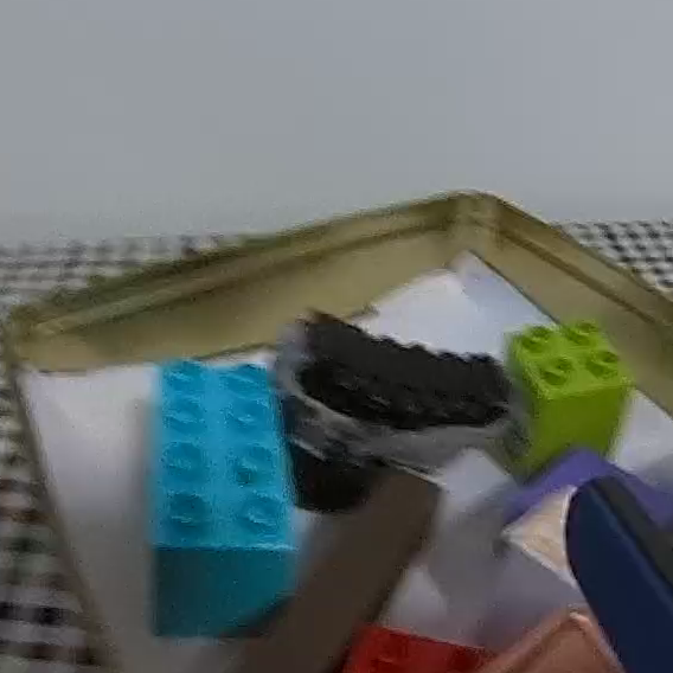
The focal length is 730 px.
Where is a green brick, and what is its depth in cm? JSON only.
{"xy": [575, 388], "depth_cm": 19.9}
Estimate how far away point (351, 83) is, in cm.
34.6
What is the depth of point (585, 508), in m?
0.096
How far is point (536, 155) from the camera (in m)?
0.369
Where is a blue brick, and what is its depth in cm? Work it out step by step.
Pixel: (219, 456)
Edges: (149, 498), (292, 498)
Size in pixels = 292 - 149 = 143 px
Physical size ≈ 3.1 cm
Distance from the camera = focal length · physical size / size in pixels = 730 · 3.1 / 143 = 15.8 cm
